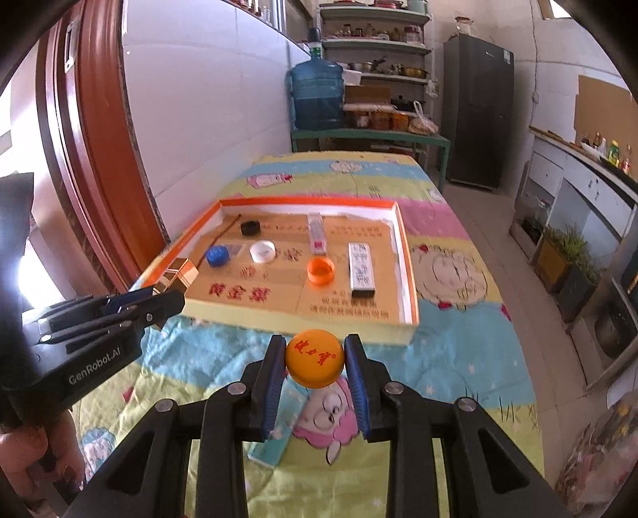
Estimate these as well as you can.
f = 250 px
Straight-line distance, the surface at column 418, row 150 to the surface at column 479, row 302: 2176 millimeters.
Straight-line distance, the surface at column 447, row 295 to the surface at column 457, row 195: 1901 millimeters.
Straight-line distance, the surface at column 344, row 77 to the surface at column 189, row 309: 1557 millimeters.
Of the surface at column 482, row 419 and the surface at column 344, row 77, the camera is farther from the surface at column 344, row 77.
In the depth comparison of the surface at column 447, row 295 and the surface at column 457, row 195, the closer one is the surface at column 447, row 295.
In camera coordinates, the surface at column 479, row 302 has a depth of 236 millimeters.
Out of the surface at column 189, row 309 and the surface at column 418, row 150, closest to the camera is the surface at column 189, row 309.
